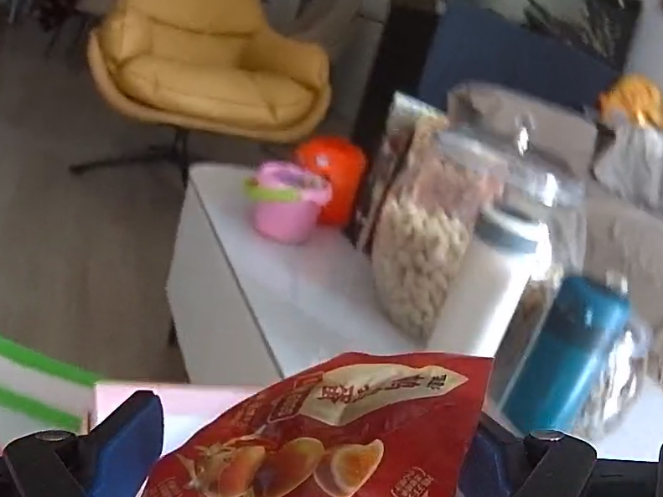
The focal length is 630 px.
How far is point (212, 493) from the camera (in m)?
0.118
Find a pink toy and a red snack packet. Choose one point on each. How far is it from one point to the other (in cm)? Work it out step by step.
Pink toy: at (289, 197), depth ≈ 90.5 cm
Red snack packet: at (345, 454), depth ≈ 11.9 cm
Gap across the image ≈ 12.2 cm
Depth gap = 90.5 − 11.9 = 78.6 cm
Distance = √(gap across the image² + depth gap²) = √(12.2² + 78.6²) = 79.5 cm
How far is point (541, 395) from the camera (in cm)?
46.5
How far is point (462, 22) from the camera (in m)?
2.090
